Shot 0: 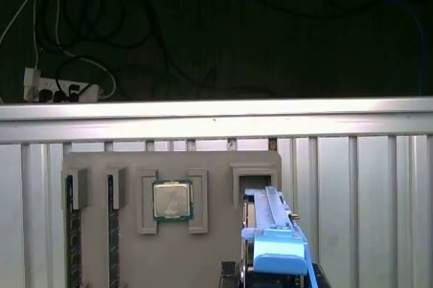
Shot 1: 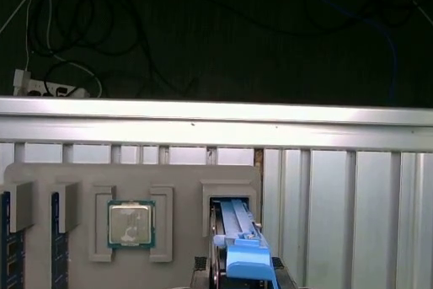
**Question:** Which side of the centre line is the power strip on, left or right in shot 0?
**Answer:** Left.

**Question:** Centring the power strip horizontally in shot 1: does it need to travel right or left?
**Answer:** Right.

